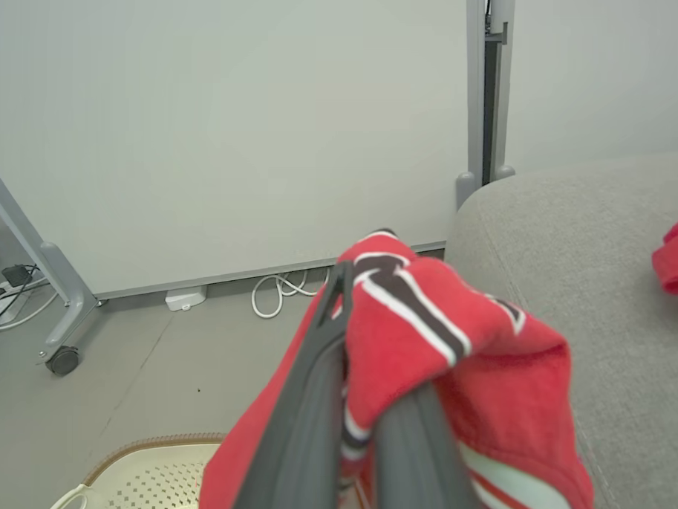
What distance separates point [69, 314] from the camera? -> roughly 34.9 inches
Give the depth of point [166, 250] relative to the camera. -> roughly 33.9 inches
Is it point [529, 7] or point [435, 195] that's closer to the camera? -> point [529, 7]
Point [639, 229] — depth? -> roughly 11.7 inches
